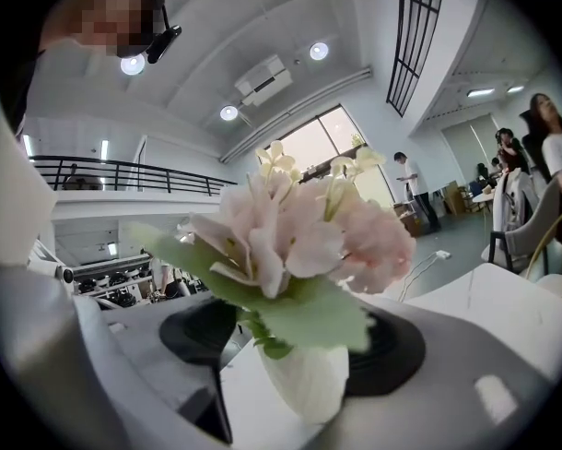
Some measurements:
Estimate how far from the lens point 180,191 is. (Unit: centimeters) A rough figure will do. About 350 centimeters from the camera.
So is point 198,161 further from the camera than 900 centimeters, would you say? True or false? false
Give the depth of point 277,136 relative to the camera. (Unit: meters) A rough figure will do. I'd say 4.68 meters.
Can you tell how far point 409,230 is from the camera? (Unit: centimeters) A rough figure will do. I'd estimate 248 centimeters.
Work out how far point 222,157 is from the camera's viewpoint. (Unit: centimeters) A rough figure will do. I'd say 517 centimeters.
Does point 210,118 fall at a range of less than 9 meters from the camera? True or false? true
